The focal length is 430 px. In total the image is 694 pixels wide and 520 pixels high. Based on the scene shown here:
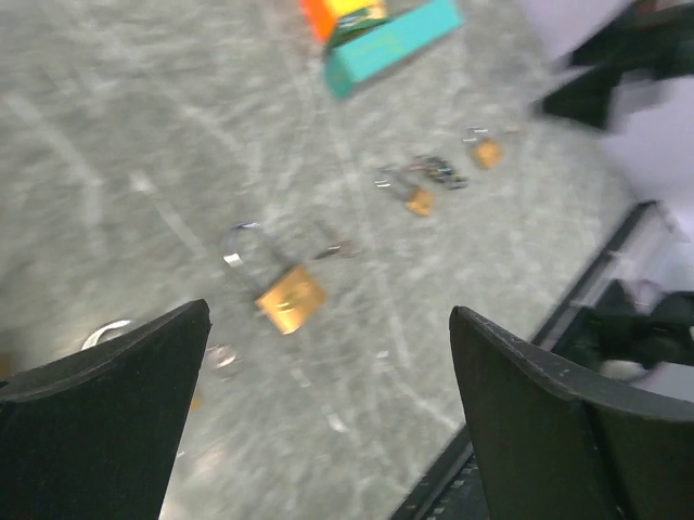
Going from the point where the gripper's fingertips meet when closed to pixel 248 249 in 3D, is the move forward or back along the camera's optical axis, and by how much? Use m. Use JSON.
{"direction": "forward", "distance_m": 0.270}

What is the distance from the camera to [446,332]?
19.84 inches

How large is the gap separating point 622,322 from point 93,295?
0.61 m

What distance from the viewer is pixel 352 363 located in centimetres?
44.9

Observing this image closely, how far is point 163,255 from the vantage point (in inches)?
15.18

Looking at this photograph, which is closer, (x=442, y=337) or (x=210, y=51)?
(x=210, y=51)

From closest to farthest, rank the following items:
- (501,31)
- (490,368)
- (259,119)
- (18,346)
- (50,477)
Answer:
(50,477) < (490,368) < (18,346) < (259,119) < (501,31)

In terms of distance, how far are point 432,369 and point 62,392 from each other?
0.45 metres

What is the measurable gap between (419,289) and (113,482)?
0.43 meters

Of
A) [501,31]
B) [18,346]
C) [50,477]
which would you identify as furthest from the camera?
[501,31]

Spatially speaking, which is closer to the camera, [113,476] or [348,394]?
[113,476]

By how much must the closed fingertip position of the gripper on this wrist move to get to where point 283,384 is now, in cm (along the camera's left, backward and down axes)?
(5.5, -26.7, 10.1)

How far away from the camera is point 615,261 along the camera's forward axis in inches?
25.68

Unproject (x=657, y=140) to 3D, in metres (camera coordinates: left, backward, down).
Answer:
(-0.489, -0.657, -0.192)

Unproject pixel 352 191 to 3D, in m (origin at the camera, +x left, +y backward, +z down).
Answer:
(-0.008, -0.476, -0.080)

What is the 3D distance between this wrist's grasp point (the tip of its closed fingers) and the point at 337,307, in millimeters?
302

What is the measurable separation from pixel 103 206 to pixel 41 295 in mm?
88

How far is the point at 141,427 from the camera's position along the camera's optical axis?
0.332 feet

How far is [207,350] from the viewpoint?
0.39 m

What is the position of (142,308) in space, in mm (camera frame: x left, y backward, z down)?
(179, -373, 40)

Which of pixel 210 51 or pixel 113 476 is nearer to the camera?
pixel 113 476

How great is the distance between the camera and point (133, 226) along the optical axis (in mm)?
378

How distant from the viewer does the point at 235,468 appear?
0.39 metres

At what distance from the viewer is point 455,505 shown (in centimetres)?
47.7

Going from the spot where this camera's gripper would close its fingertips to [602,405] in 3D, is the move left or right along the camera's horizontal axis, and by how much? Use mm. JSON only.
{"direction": "right", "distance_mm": 45}

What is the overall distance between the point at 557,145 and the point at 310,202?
16.34 inches

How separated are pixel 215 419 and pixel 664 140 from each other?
0.75 m
